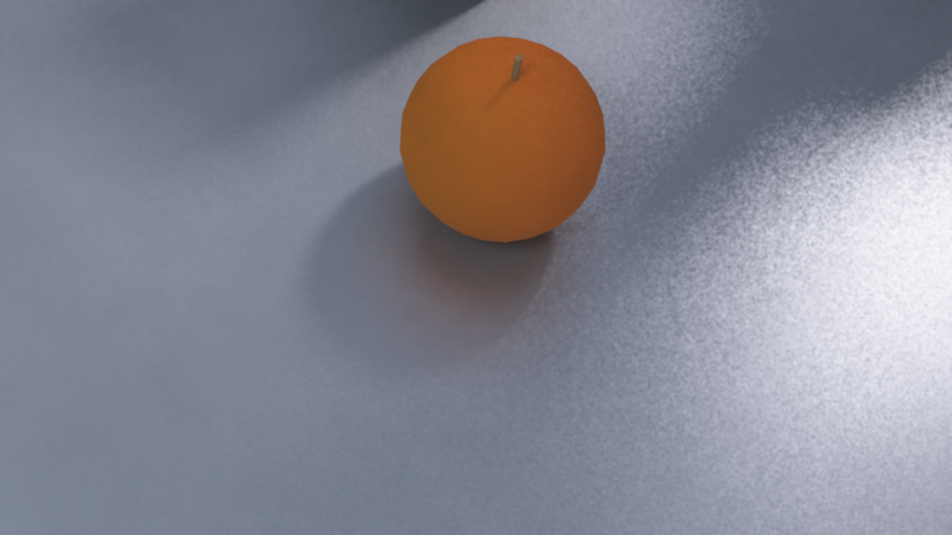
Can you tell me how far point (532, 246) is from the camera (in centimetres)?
50.5

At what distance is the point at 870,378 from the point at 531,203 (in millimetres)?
132

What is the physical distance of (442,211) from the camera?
0.47 m

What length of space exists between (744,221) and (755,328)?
0.04 m

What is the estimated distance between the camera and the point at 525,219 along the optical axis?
1.539 ft

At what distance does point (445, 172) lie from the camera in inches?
18.20

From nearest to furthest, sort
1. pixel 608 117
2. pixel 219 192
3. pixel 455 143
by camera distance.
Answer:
pixel 455 143, pixel 219 192, pixel 608 117

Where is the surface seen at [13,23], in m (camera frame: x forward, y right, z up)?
(0.534, -0.171, 0.090)

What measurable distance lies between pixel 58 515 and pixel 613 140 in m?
0.24

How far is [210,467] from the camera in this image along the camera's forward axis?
1.469ft

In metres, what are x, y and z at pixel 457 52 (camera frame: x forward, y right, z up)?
(0.475, -0.006, 0.071)

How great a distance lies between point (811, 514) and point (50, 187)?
0.28 metres

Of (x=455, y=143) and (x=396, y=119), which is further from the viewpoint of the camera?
(x=396, y=119)

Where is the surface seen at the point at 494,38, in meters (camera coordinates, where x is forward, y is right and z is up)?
(0.481, 0.006, 0.076)

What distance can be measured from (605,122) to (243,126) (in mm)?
133

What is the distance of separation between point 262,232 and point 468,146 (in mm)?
85

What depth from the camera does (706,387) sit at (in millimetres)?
482

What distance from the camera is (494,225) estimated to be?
18.54 inches

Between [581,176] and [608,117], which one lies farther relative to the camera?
[608,117]

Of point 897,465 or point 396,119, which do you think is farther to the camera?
point 396,119

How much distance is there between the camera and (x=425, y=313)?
1.593 ft

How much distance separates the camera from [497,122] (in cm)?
45.5

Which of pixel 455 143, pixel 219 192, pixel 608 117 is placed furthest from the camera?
pixel 608 117
